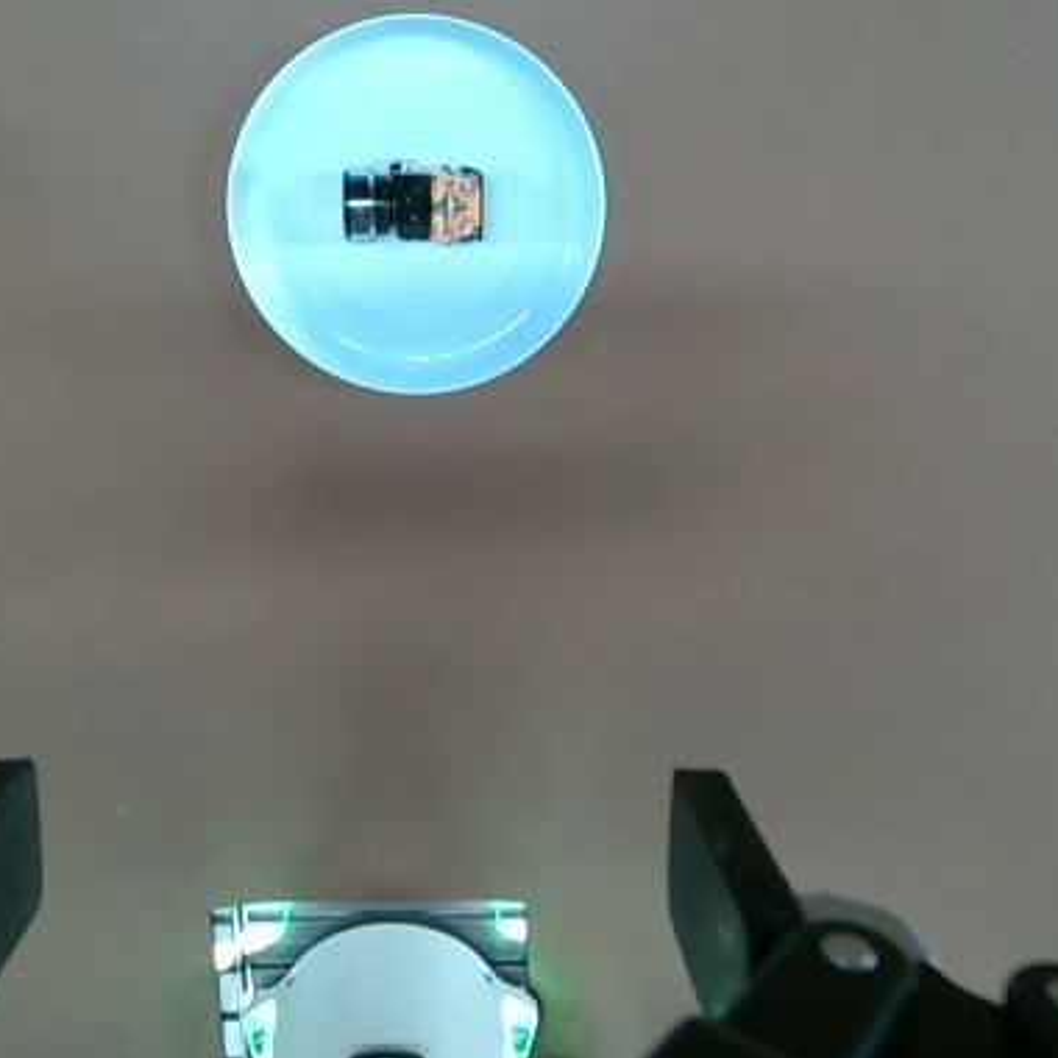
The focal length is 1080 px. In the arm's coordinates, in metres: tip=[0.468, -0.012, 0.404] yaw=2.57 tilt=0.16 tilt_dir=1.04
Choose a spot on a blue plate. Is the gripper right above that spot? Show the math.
Blue plate: at (402, 316)
Spot straight below the gripper: (400, 306)
Error right in the image ≈ 0.001 m
Error up in the image ≈ -0.005 m
Image right, in the arm's axes = (cos(yaw), sin(yaw)) = (cos(2.57), sin(2.57)) = (-0.841, 0.541)
Image up, in the arm's axes = (-sin(yaw), cos(yaw)) = (-0.541, -0.841)
Move = error right × image right + error up × image up = 0.001 × (-0.841, 0.541) + (-0.005) × (-0.541, -0.841) = (0.002, 0.005) m
Goal = tip + move = (0.468, -0.012) + (0.002, 0.005) = (0.470, -0.007) m
Length of the move = √(0.002² + 0.005²) = 0.005 m
Lined up (within 0.02 m)? 0.005 < 0.02, so yes
